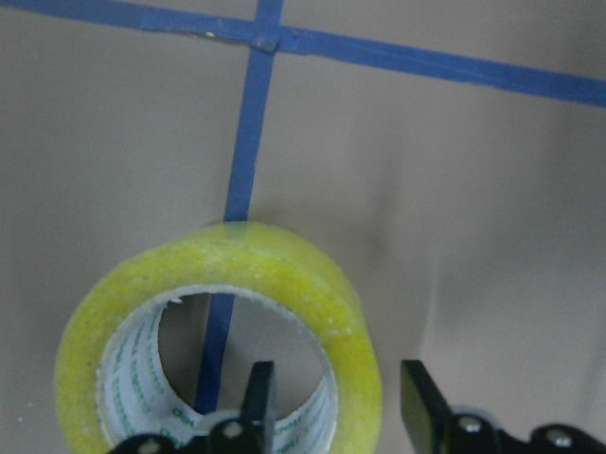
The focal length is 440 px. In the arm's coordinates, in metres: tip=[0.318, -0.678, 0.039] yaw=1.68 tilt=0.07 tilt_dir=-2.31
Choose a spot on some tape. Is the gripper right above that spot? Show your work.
Tape: at (115, 392)
Going straight down, the gripper lands at: (337, 386)
Error right in the picture ≈ -0.079 m
Error up in the picture ≈ 0.002 m
Picture right, in the arm's axes = (cos(yaw), sin(yaw)) = (cos(1.68), sin(1.68)) = (-0.109, 0.994)
Picture up, in the arm's axes = (-sin(yaw), cos(yaw)) = (-0.994, -0.109)
Move = error right × picture right + error up × picture up = -0.079 × (-0.109, 0.994) + 0.002 × (-0.994, -0.109) = (0.007, -0.079) m
Target = tip + move = (0.318, -0.678) + (0.007, -0.079) = (0.325, -0.757) m
Length of the move = √(0.007² + (-0.079)²) = 0.079 m
Lined up (within 0.02 m)? 0.079 ≥ 0.02, so no
